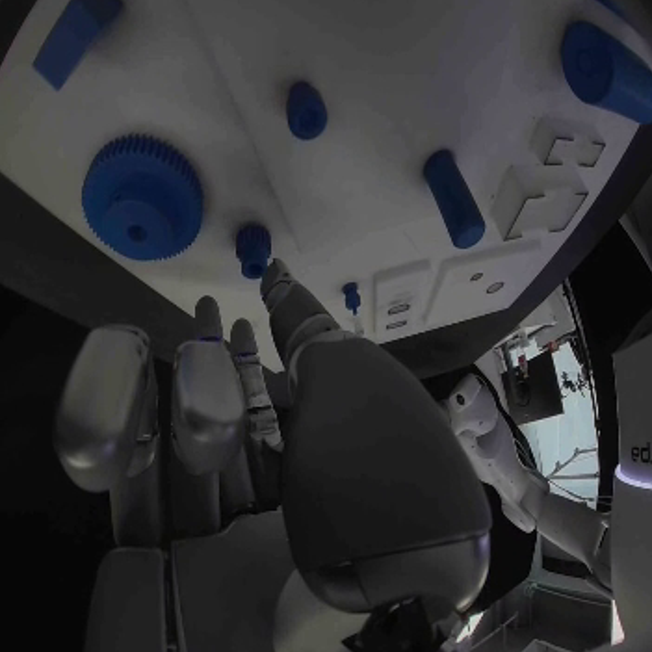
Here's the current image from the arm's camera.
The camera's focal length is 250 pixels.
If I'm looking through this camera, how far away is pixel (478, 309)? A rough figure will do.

Roughly 12 inches from the viewpoint.

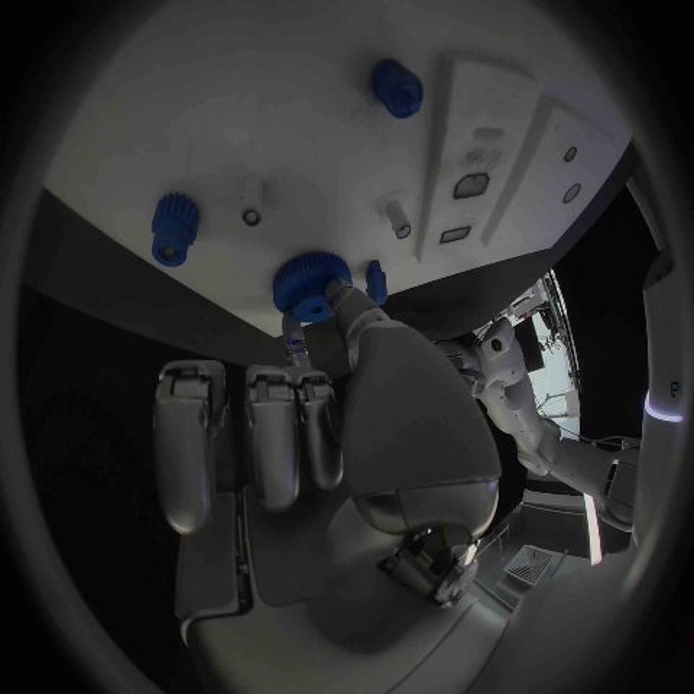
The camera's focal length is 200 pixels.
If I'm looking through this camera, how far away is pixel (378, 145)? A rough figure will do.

Roughly 3 inches from the viewpoint.

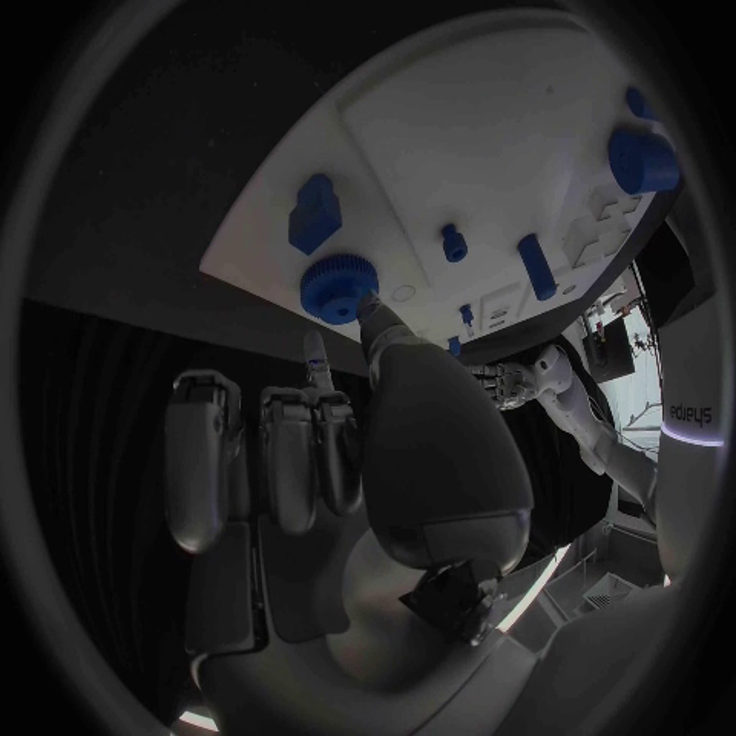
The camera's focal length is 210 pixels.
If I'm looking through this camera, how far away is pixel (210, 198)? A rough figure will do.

Roughly 3 inches from the viewpoint.

